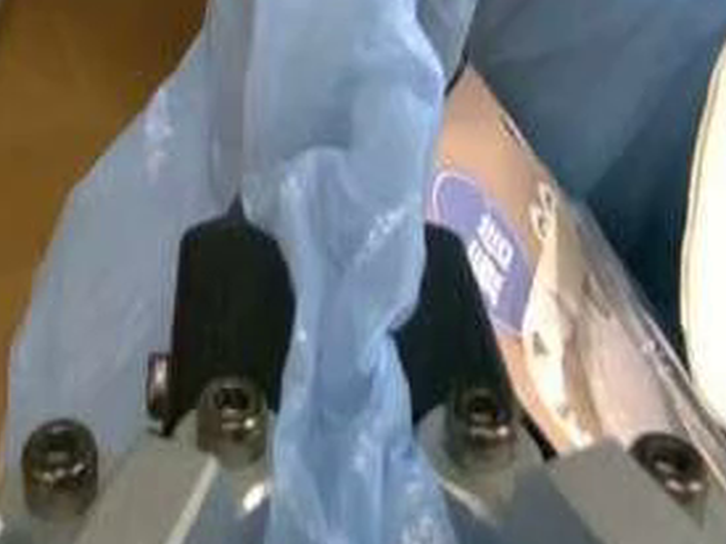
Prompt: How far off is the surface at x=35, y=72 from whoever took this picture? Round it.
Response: The camera's distance to the surface at x=35, y=72 comes out to 105 cm.

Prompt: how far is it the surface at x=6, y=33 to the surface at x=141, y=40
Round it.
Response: distance from the surface at x=6, y=33 to the surface at x=141, y=40 is roughly 18 cm

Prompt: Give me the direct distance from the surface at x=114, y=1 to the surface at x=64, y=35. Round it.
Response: The 3D distance between the surface at x=114, y=1 and the surface at x=64, y=35 comes to 9 cm.

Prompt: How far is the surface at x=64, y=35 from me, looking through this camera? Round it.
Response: Relative to the camera, the surface at x=64, y=35 sits at a depth of 109 cm.

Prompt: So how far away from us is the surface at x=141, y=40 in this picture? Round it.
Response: The camera is separated from the surface at x=141, y=40 by 114 cm.

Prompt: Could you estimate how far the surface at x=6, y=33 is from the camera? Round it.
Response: The camera is separated from the surface at x=6, y=33 by 104 cm.

